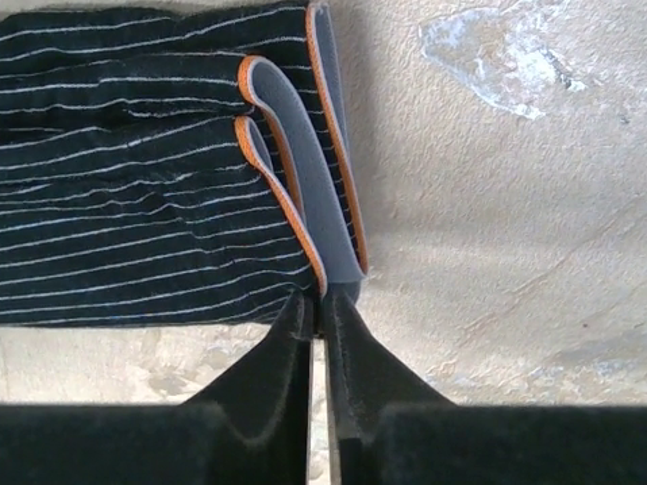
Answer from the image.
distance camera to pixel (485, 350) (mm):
184
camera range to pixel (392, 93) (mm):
137
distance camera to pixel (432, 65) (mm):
131
